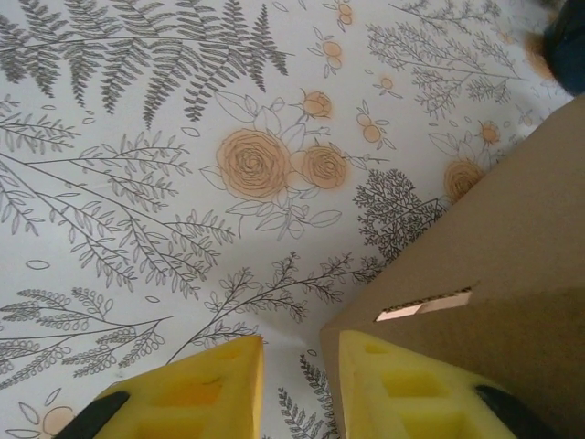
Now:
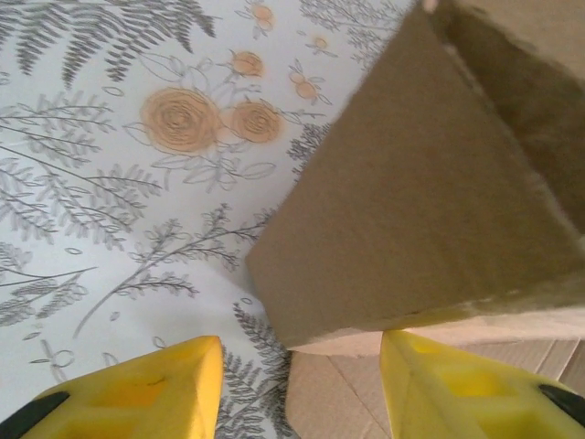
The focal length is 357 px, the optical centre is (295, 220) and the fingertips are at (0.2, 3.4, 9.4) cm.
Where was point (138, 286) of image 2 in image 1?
[212, 336]
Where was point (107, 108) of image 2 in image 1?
[184, 150]
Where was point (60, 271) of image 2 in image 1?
[140, 319]
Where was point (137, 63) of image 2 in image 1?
[213, 102]
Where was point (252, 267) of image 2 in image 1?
[321, 321]
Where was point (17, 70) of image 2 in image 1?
[101, 109]
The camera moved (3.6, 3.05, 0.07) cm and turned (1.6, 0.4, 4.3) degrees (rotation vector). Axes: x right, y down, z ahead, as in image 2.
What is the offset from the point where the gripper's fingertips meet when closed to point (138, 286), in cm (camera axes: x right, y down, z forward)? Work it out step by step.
Same point in image 1: (212, 336)
Lens distortion: small
With the camera's turn undone = (212, 336) rotated by (-1.6, -0.4, -4.3) degrees = (218, 353)
Parallax in x = 218 − 138 = 80 px
Pixels from centre = 218 − 295 = -77 px
Depth = (focal length × move right − pixels from centre × move ahead) / parallax = (357 × 3.6 − (-77) × 0.07) / 80 = (1285.2 − (-5.39)) / 80 = 1290.59 / 80 = 16.1 cm
Right of the camera = (x − centre x) × depth / focal length = (138 − 295) × 16.1 / 357 = -7.1 cm
Down from the camera = (y − centre y) × depth / focal length = (286 − 220) × 16.1 / 357 = 3.0 cm
Offset = (right, down, depth) − fingertips = (-7.1, 3.0, 16.1) − (0.2, 3.4, 9.4) = (-7.3, -0.4, 6.7) cm
Between the fingers? no
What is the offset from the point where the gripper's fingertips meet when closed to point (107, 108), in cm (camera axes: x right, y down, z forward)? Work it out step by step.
Same point in image 1: (184, 150)
Lens distortion: small
With the camera's turn undone = (184, 150) rotated by (-1.6, -0.4, -4.3) degrees = (177, 169)
Parallax in x = 177 − 107 = 70 px
Pixels from centre = 177 − 295 = -118 px
Depth = (focal length × move right − pixels from centre × move ahead) / parallax = (357 × 3.6 − (-118) × 0.07) / 70 = (1285.2 − (-8.26)) / 70 = 1293.46 / 70 = 18.5 cm
Right of the camera = (x − centre x) × depth / focal length = (107 − 295) × 18.5 / 357 = -9.7 cm
Down from the camera = (y − centre y) × depth / focal length = (108 − 220) × 18.5 / 357 = -5.8 cm
Offset = (right, down, depth) − fingertips = (-9.7, -5.8, 18.5) − (0.2, 3.4, 9.4) = (-9.9, -9.2, 9.1) cm
Between the fingers? no
